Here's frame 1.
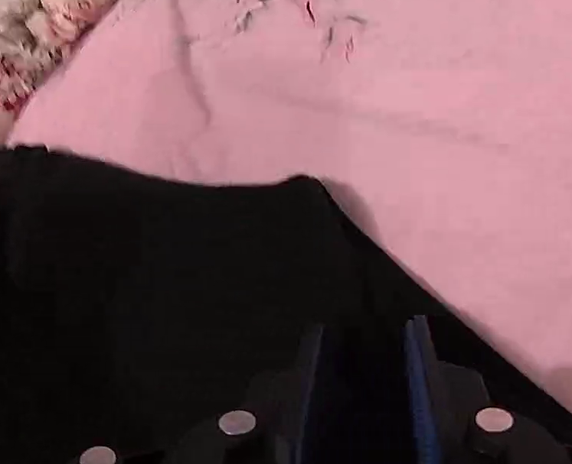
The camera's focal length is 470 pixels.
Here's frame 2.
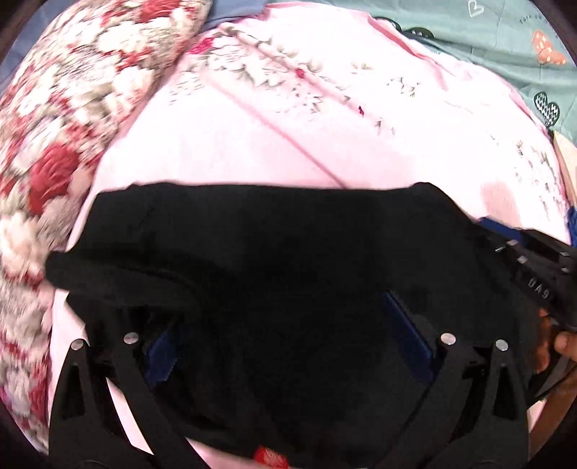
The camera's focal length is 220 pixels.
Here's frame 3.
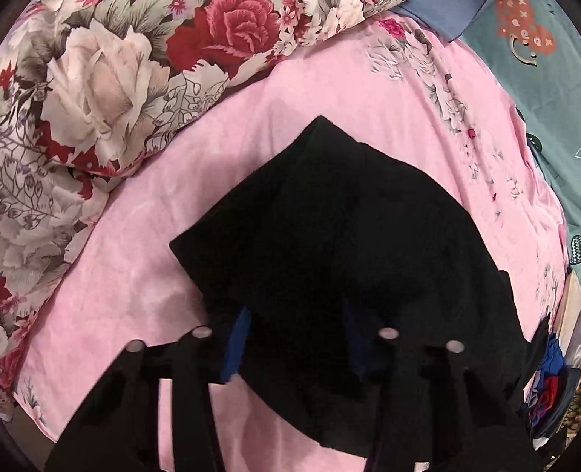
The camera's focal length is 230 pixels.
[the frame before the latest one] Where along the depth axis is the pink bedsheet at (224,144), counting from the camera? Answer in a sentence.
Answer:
Relative to the camera, the pink bedsheet at (224,144) sits at a depth of 19.7 cm.
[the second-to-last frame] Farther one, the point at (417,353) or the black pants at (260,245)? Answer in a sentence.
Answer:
Depth comparison of the point at (417,353) and the black pants at (260,245): the farther is the black pants at (260,245).
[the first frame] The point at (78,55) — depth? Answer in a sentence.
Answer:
The camera sees the point at (78,55) at a depth of 38.6 cm.
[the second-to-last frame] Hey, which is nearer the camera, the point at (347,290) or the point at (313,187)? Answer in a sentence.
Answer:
Looking at the point at (347,290) and the point at (313,187), what sits nearer the lens is the point at (347,290).
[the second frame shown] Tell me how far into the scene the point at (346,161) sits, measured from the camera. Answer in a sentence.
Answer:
The point at (346,161) has a depth from the camera of 19.0 cm.
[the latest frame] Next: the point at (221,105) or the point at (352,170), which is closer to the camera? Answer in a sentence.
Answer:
When the point at (221,105) and the point at (352,170) are compared by distance to the camera, the closer is the point at (352,170).
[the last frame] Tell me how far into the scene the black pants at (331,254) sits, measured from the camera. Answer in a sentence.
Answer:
The black pants at (331,254) lie at roughly 11.5 cm from the camera.
